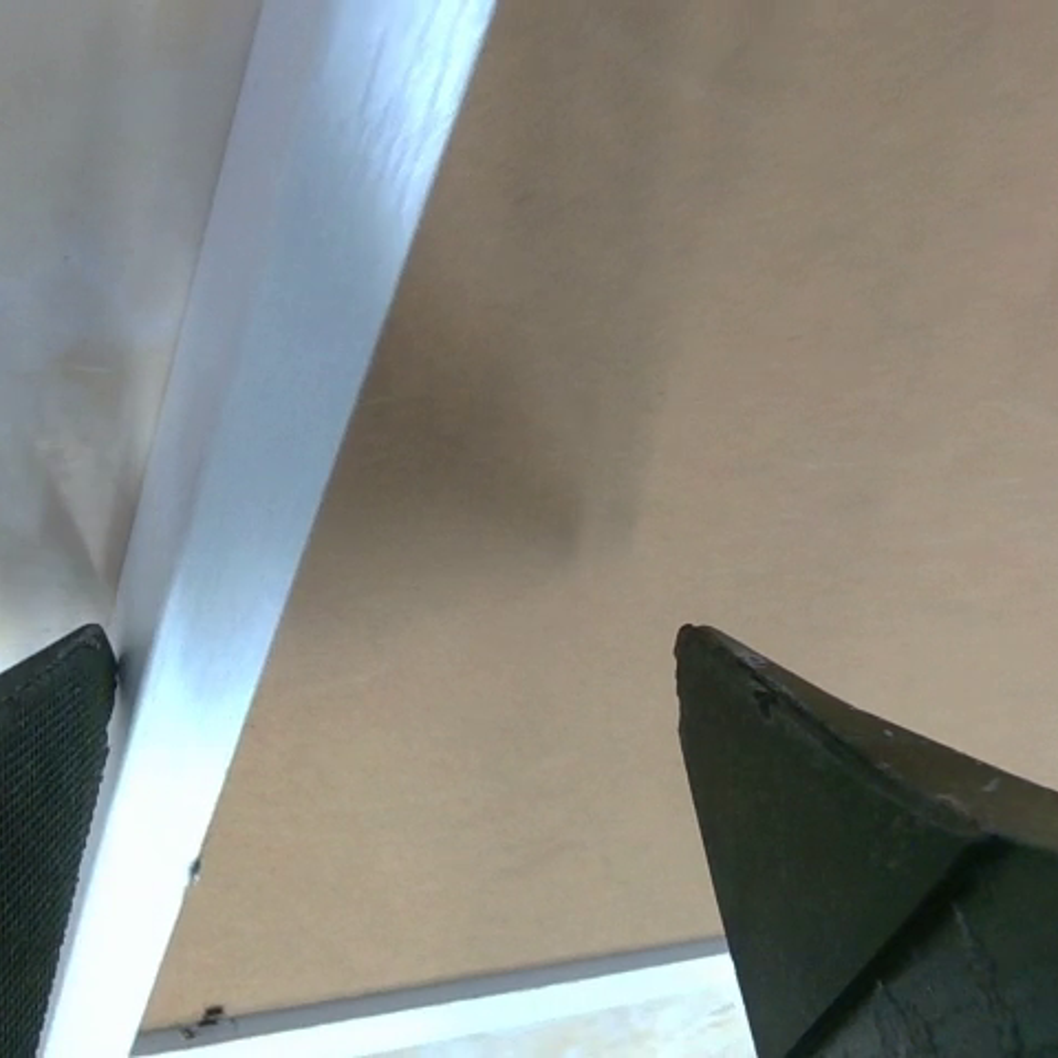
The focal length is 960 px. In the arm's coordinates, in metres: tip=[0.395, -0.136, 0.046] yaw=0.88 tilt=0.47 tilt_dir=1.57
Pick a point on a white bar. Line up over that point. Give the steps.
White bar: pixel (358, 67)
Where the gripper would land: (352, 578)
Gap right in the picture ≈ -0.003 m
Gap up in the picture ≈ 0.082 m
Picture right, in the arm's axes = (cos(yaw), sin(yaw)) = (cos(0.88), sin(0.88)) = (0.637, 0.771)
Picture up, in the arm's axes = (-sin(yaw), cos(yaw)) = (-0.771, 0.637)
Move = gap right × picture right + gap up × picture up = -0.003 × (0.637, 0.771) + 0.082 × (-0.771, 0.637) = (-0.065, 0.050) m
New position = tip + move = (0.395, -0.136) + (-0.065, 0.050) = (0.330, -0.086) m
Distance to move = √((-0.065)² + 0.050²) = 0.082 m
Lined up before moving (within 0.02 m)? 0.082 ≥ 0.02, so no
